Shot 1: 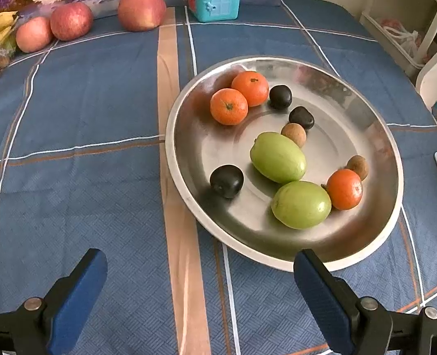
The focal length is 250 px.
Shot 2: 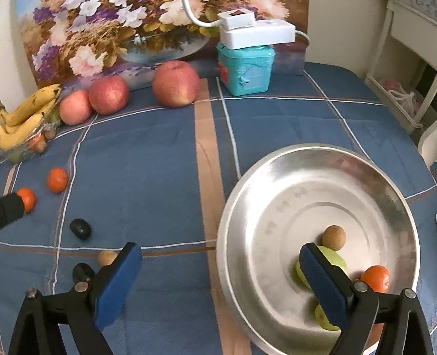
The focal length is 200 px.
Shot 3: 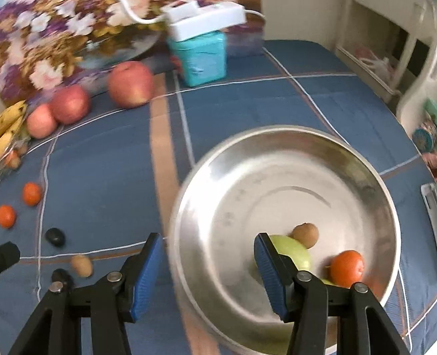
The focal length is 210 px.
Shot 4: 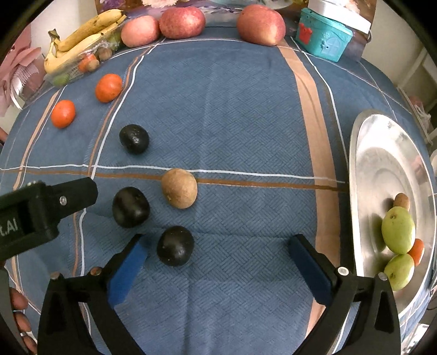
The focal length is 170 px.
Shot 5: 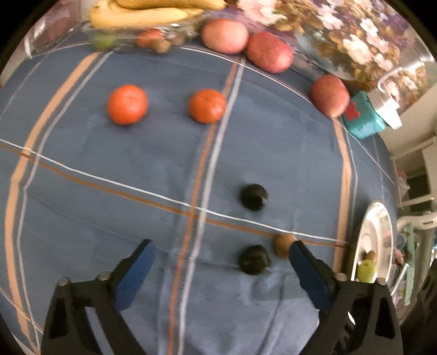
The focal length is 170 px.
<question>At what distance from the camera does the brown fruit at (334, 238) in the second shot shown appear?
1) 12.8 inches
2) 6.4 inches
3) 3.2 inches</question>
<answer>2</answer>
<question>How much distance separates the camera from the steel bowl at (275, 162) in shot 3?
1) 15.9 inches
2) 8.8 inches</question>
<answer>2</answer>
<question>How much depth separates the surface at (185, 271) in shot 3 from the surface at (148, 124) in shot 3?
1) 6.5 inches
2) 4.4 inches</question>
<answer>2</answer>
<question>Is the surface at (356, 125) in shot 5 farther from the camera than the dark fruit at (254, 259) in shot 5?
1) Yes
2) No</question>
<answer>1</answer>
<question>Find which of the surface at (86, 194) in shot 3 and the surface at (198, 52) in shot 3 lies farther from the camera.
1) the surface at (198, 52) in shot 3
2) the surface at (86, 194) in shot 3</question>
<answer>1</answer>
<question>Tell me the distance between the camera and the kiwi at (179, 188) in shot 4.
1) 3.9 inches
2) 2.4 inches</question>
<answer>1</answer>
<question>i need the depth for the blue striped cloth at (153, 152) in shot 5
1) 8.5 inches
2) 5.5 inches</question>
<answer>2</answer>
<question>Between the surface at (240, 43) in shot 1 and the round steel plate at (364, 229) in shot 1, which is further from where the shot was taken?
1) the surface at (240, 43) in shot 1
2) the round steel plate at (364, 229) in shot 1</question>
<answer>1</answer>
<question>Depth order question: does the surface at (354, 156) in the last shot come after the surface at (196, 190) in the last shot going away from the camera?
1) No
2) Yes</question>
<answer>2</answer>
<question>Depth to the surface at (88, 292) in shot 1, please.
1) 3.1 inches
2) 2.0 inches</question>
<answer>1</answer>
